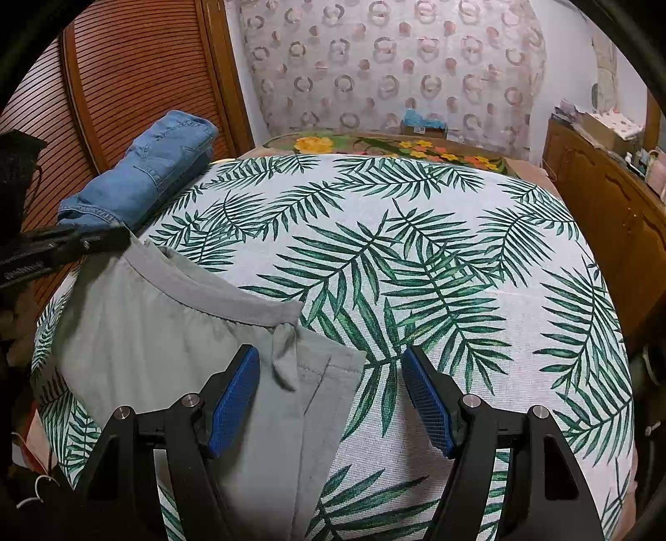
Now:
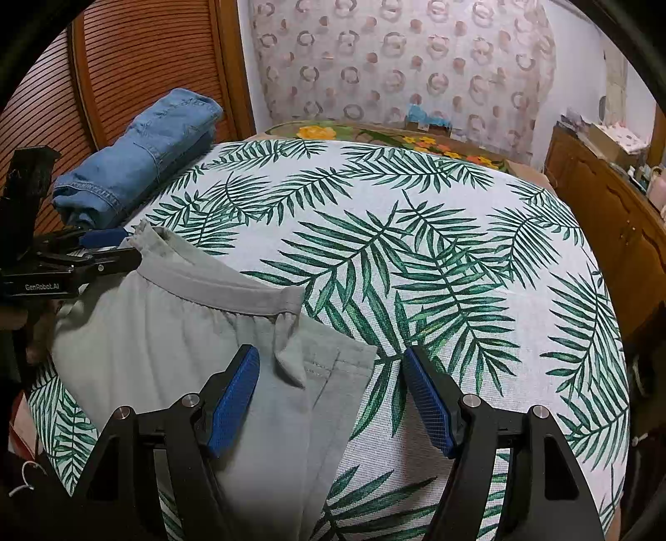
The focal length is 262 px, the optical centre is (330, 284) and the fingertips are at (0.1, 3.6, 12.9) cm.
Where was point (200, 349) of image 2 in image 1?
[200, 356]
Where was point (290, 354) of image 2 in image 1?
[286, 361]
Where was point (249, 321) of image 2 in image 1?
[249, 330]
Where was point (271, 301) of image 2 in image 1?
[270, 313]
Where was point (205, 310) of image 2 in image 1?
[204, 316]
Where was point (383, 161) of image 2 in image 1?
[374, 171]
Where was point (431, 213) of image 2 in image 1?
[421, 220]
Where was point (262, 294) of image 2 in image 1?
[261, 306]
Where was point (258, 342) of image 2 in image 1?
[257, 346]
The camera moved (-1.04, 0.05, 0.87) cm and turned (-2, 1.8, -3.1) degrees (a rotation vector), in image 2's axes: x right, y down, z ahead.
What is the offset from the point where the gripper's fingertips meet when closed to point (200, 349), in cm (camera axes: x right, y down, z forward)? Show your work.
Same point in image 1: (200, 356)
Lens distortion: too large to triangulate
Depth ≈ 12.2 cm
Right of the camera ≈ -6.8 cm
Down from the camera ≈ 3.4 cm
Offset = (right, down, depth) − fingertips = (-6.8, 3.4, 12.2) − (0.1, 3.6, 12.9) = (-6.9, -0.2, -0.7) cm
Between the fingers? no
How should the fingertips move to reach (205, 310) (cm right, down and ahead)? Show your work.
Same point in image 1: (204, 316)
Lens distortion: too large to triangulate
Depth ≈ 14.1 cm
Right of the camera ≈ -7.4 cm
Down from the camera ≈ 1.5 cm
Offset = (right, down, depth) − fingertips = (-7.4, 1.5, 14.1) − (0.1, 3.6, 12.9) = (-7.5, -2.1, 1.2) cm
Between the fingers? no
